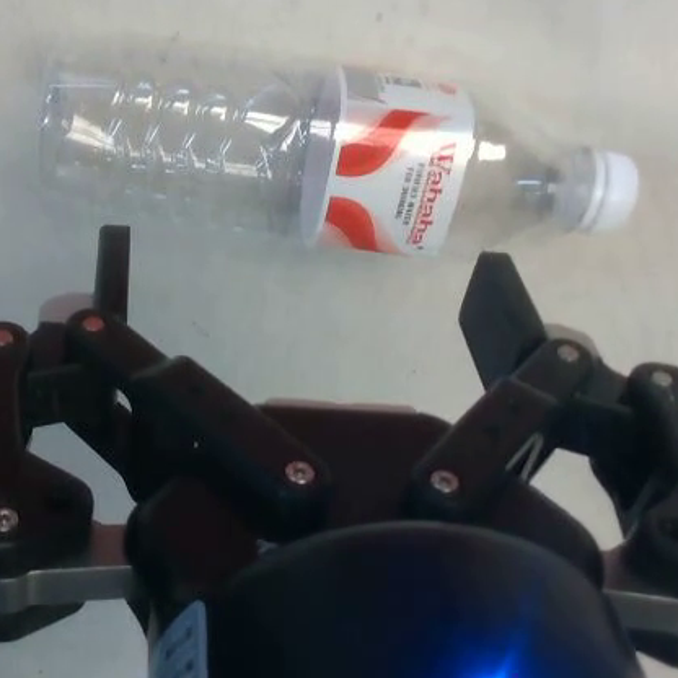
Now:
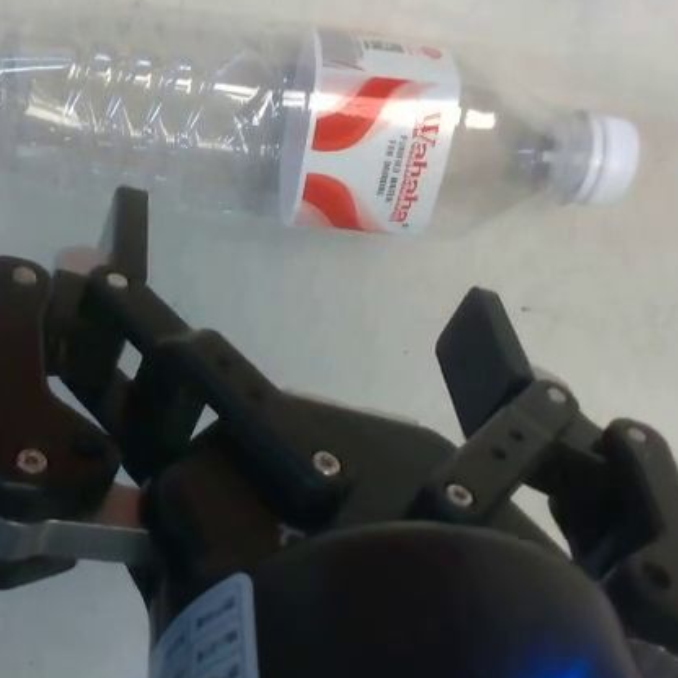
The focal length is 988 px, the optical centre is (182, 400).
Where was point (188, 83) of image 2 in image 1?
[223, 111]
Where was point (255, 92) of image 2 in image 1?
[284, 120]
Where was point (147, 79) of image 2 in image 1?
[185, 106]
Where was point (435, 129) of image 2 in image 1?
[451, 158]
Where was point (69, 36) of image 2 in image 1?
[109, 66]
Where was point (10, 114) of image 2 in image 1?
[54, 138]
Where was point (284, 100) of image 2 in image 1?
[311, 128]
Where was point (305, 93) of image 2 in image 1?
[331, 123]
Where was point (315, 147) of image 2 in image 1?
[338, 173]
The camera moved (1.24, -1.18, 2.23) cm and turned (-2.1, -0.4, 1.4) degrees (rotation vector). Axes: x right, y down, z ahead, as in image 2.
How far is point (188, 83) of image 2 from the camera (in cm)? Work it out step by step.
Same point in image 1: (223, 111)
Lens distortion: small
Corrected for the turn = (223, 111) rotated by (2.1, 0.4, -1.4) degrees = (223, 70)
Shift in x = 223 - 188 = 35 px
Pixels from centre = 223 - 182 = 41 px
Depth = (focal length * move right - pixels from centre * move ahead) / shift = (988 * 1.24 - 41 * 2.23) / 35 = (1225.12 - 91.43) / 35 = 1133.69 / 35 = 32.4 cm
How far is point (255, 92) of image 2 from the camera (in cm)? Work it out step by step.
Same point in image 1: (284, 120)
Lens distortion: small
Corrected for the turn = (284, 120) rotated by (2.1, 0.4, -1.4) degrees = (285, 78)
Shift in x = 285 - 255 = 30 px
Pixels from centre = 285 - 182 = 103 px
Depth = (focal length * move right - pixels from centre * move ahead) / shift = (988 * 1.24 - 103 * 2.23) / 30 = (1225.12 - 229.69) / 30 = 995.43 / 30 = 33.2 cm
